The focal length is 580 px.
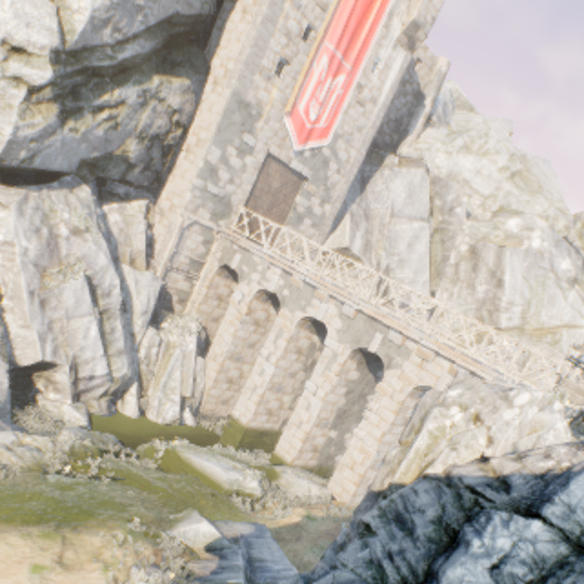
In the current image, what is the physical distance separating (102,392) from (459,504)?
18.0 meters

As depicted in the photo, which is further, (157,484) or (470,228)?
(470,228)

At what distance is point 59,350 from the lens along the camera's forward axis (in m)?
21.3

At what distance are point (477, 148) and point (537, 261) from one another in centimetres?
868

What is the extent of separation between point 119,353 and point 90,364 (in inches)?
52.9

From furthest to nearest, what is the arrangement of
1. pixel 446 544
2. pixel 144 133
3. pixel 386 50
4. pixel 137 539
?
pixel 386 50, pixel 144 133, pixel 137 539, pixel 446 544

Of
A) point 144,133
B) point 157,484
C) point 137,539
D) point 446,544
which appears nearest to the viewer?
point 446,544

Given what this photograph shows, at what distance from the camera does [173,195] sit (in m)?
27.1

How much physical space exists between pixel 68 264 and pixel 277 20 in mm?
13304

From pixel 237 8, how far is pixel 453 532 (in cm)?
2535

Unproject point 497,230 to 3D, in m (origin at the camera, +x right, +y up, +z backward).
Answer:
(13.15, 3.66, -38.08)

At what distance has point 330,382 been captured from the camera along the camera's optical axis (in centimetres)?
2197

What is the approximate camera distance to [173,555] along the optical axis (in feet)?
43.8

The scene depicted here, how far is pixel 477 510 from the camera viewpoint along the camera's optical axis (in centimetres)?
694

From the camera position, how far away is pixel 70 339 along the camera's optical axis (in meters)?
21.6

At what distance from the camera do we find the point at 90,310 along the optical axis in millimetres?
21985

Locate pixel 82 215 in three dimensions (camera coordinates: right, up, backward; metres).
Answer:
(-7.81, 2.66, -22.76)

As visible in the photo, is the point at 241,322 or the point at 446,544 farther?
the point at 241,322

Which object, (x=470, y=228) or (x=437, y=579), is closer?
(x=437, y=579)

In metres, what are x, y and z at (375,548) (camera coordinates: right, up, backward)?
(1.10, -3.36, -7.14)

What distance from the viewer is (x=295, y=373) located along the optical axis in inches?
986

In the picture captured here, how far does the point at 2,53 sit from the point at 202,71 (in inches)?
361

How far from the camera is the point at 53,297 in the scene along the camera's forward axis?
21.3 metres
